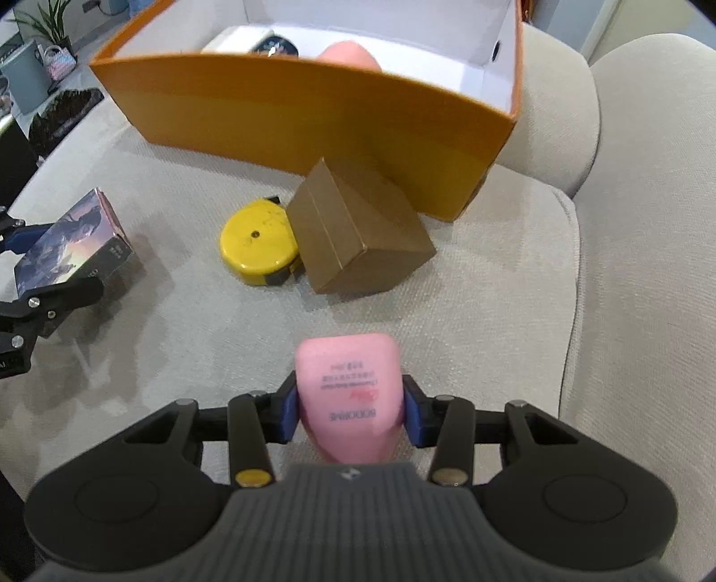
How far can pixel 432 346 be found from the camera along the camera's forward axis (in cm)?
19.5

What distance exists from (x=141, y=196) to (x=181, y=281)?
96mm

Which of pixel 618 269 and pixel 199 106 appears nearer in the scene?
pixel 199 106

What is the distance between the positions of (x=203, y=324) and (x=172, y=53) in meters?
0.169

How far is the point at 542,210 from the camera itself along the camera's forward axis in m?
0.272

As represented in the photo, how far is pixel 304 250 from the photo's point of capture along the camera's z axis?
17.4cm

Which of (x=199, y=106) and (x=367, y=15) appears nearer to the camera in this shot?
(x=199, y=106)

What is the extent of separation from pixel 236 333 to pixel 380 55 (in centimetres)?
29.8

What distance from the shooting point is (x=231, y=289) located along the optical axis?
0.652ft

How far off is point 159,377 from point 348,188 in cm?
15.5

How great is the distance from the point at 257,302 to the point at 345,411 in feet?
0.360

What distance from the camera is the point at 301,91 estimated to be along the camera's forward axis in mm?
150

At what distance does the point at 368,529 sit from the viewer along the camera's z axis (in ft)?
0.141

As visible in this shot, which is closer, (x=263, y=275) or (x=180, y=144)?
(x=263, y=275)

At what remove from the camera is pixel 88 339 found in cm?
17.8

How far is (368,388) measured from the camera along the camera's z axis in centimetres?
11.2

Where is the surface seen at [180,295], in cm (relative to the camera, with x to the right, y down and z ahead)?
(-11.2, -0.4, 19.5)

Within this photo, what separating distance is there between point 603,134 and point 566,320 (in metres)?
0.252

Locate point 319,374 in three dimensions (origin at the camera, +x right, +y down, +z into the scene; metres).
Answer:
(-0.012, 0.025, 0.114)

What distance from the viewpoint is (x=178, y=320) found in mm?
189

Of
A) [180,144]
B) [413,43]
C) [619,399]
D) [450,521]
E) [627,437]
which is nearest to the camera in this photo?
[450,521]

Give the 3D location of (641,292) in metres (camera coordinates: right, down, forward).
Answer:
(0.212, -0.007, 0.180)

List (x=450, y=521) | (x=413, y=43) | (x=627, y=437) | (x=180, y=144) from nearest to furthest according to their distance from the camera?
1. (x=450, y=521)
2. (x=627, y=437)
3. (x=180, y=144)
4. (x=413, y=43)
